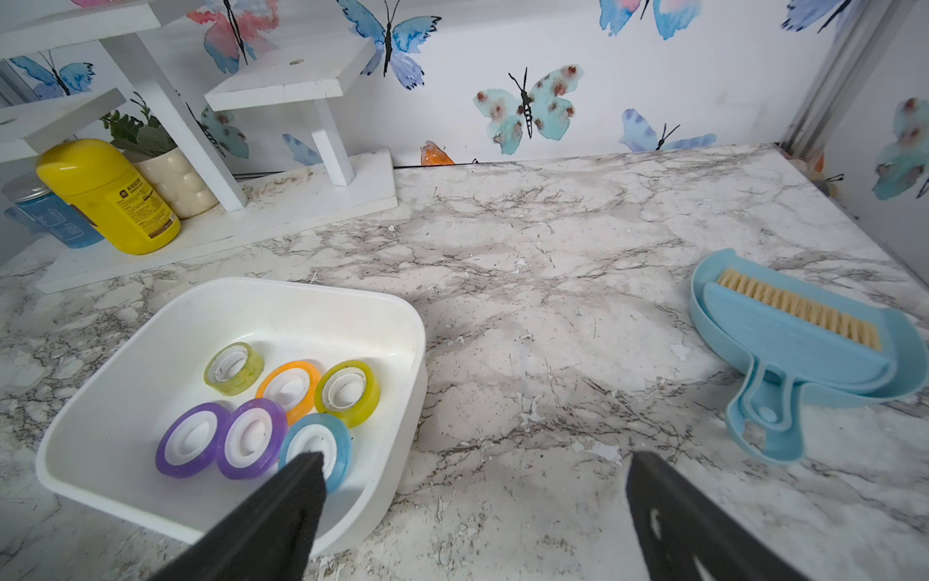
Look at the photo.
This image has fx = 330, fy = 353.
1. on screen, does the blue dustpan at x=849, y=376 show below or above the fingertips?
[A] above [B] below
A
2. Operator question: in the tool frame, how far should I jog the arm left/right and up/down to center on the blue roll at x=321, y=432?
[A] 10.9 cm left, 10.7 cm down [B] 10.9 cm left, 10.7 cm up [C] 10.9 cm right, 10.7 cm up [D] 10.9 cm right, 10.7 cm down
A
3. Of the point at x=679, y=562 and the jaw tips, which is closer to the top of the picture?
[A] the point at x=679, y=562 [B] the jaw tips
B
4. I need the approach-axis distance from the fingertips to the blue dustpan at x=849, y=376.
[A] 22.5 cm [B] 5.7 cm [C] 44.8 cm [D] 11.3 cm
D
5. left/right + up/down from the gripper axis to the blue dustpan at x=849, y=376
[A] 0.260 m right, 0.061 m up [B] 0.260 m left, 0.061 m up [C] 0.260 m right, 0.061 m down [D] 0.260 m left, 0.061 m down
C
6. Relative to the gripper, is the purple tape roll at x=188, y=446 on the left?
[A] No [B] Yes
B
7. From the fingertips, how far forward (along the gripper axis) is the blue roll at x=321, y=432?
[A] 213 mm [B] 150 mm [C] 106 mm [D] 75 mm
C
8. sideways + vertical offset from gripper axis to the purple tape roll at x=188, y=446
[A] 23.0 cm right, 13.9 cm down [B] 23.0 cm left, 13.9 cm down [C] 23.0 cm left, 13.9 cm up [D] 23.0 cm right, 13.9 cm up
B
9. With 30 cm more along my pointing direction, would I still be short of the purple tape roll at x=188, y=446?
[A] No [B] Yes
A
